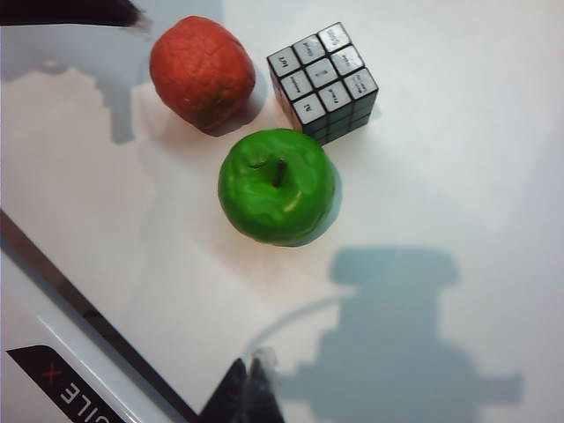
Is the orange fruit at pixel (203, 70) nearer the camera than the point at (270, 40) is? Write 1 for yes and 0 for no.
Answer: 1
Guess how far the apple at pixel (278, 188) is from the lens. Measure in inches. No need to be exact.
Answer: 10 inches
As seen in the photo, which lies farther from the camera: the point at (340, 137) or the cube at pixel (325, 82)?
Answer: The point at (340, 137)
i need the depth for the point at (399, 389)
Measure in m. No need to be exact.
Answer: 0.29 meters
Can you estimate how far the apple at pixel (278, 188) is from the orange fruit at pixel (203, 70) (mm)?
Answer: 93 millimeters
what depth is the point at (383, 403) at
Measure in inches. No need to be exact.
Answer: 11 inches
